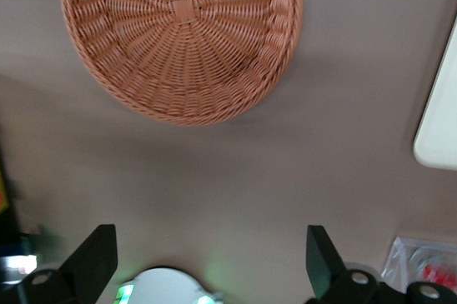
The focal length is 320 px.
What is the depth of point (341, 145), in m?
0.493
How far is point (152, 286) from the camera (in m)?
0.596
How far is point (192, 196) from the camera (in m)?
0.560
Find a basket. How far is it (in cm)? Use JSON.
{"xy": [244, 72], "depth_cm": 44.4}
